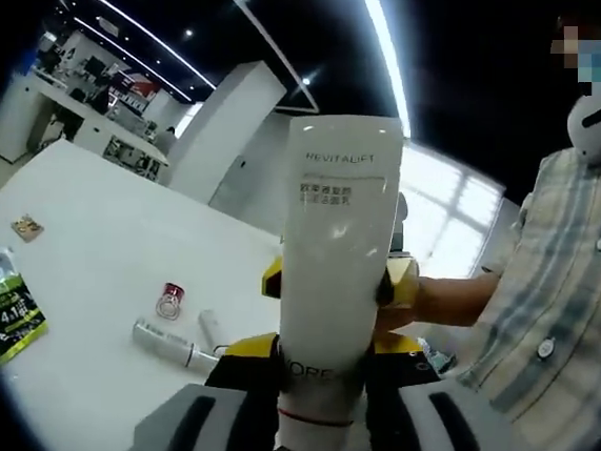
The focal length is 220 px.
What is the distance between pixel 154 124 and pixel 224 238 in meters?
4.615

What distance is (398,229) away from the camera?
0.643 ft

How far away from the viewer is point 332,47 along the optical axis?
1973 millimetres

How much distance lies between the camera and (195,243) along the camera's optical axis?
0.641m

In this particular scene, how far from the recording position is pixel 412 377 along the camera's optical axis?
0.059 metres

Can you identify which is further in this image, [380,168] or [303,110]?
[303,110]

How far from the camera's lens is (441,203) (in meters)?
2.313

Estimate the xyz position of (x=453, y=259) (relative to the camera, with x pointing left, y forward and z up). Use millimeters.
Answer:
(-1749, 2104, -382)

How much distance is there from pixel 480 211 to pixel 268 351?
297.4 centimetres

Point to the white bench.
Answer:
(88,271)

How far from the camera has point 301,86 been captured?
2619 millimetres

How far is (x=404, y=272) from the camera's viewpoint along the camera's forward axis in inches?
3.34

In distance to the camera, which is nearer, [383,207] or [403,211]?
[383,207]

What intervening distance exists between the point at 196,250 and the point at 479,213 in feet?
9.478

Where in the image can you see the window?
(446, 225)

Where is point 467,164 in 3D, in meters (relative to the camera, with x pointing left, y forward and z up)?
(-2.191, 2.252, 0.839)

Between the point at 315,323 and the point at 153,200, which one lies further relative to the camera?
the point at 153,200

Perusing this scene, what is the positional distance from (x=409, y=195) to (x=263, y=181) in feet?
7.050

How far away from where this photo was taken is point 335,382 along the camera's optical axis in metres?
0.076
